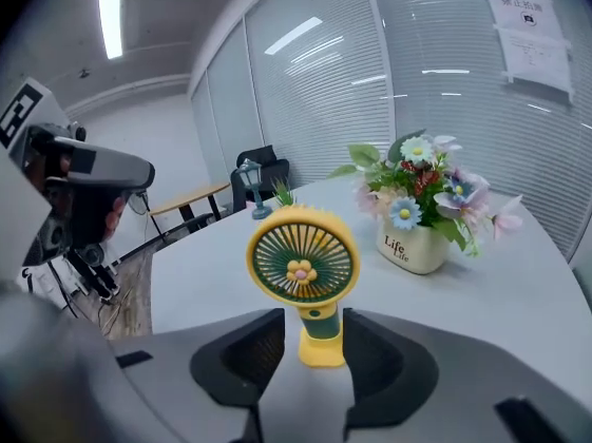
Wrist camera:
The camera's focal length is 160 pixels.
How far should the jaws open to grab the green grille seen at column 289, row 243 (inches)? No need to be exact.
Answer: Looks like 3 inches.
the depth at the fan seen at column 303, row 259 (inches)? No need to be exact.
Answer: About 4 inches.
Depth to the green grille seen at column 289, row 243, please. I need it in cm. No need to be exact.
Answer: Looks like 10 centimeters.
